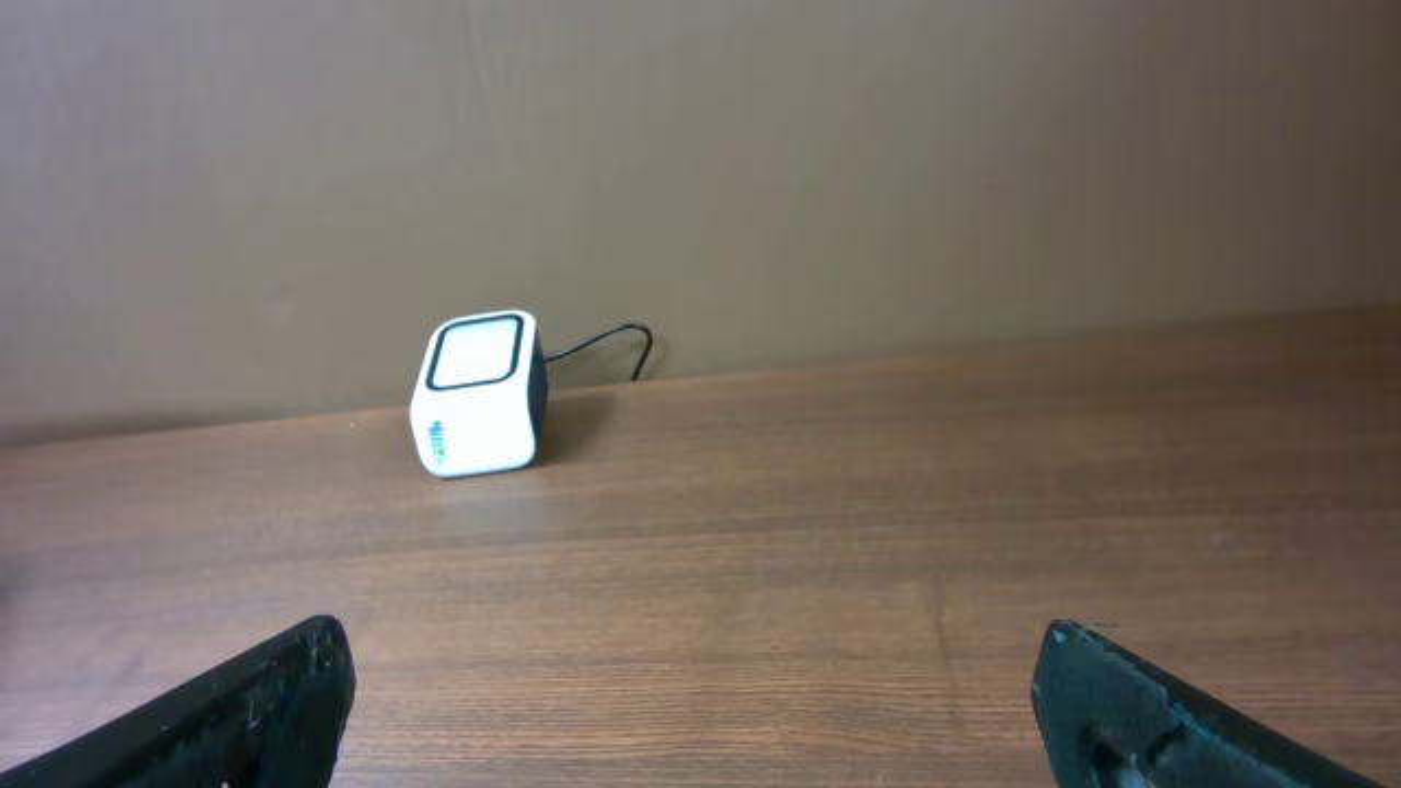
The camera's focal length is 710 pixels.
<question>Hey, how wide's the white barcode scanner at (484, 386)?</question>
<answer>9.8 cm</answer>
<question>Distance of the white barcode scanner at (484, 386) from the lens?</question>
<answer>52.1 cm</answer>
